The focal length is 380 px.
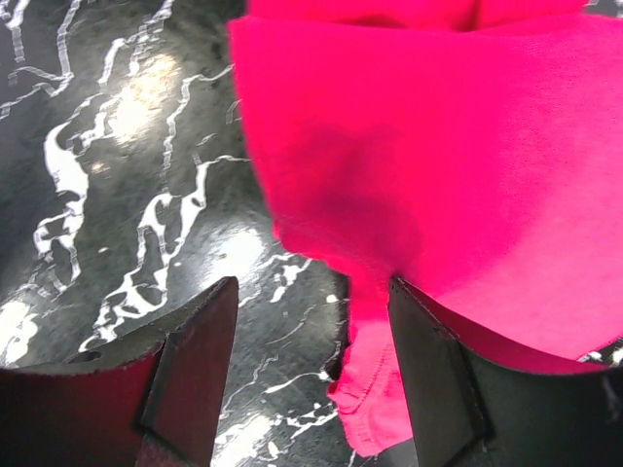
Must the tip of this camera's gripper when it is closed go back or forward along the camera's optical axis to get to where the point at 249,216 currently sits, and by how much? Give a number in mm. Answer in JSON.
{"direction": "forward", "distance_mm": 59}

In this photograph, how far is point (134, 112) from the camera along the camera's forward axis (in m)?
0.183

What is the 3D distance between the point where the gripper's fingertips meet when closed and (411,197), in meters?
0.059

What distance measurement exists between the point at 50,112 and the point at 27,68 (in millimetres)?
20

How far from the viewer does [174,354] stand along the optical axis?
0.275ft

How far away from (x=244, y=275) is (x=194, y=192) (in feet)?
0.181

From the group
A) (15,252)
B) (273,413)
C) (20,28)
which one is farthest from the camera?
(273,413)

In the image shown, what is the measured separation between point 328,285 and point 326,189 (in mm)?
78

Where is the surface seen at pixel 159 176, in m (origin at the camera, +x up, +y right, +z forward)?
(0.031, -0.080, 0.195)

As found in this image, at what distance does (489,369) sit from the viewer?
65 millimetres

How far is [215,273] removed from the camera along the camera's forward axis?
0.218 m

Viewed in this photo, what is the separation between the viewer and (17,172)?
0.186 metres

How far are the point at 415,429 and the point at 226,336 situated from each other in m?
0.067

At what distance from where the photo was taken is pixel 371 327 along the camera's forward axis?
210 millimetres

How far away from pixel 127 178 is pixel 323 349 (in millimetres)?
153

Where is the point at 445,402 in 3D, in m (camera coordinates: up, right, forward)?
(-0.038, 0.030, 0.086)

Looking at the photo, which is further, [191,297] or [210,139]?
[191,297]

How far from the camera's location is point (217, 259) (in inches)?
8.46

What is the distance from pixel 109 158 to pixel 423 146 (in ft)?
0.497

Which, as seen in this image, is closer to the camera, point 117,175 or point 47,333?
point 117,175

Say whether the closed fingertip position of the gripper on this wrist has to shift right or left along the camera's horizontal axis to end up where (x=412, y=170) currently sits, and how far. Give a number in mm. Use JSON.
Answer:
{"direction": "right", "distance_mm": 43}

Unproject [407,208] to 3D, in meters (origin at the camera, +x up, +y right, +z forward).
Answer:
(0.013, 0.040, 0.165)

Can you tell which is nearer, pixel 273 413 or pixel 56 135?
pixel 56 135

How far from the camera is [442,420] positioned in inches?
3.47

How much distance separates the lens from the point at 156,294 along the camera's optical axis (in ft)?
0.713

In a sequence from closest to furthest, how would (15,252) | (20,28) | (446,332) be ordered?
(446,332)
(20,28)
(15,252)

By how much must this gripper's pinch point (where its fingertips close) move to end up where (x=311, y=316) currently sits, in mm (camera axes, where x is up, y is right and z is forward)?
(-29, 0, 87)
